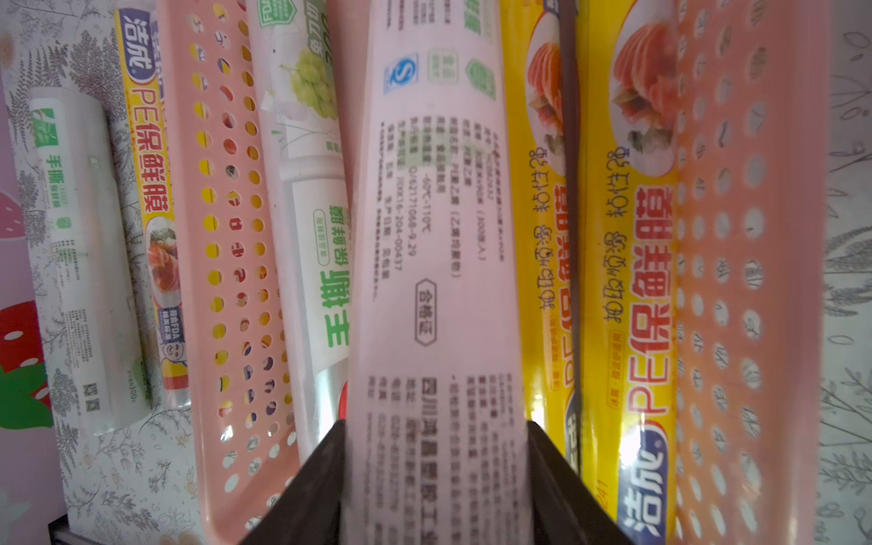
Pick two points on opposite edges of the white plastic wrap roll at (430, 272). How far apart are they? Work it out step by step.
Actual size ≈ 4.8 cm
Endpoints: (354, 272), (516, 272)
Size in pixels = 516 - 354 = 162 px
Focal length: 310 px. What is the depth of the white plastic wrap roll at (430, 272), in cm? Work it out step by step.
Distance = focal length × actual size / size in pixels = 310 × 4.8 / 162 = 9.2 cm
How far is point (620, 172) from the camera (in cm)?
13.1
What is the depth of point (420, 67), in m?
0.096
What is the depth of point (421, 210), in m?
0.086
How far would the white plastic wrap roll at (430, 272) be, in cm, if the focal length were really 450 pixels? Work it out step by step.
Distance = focal length × actual size / size in pixels = 450 × 4.8 / 162 = 13.3 cm
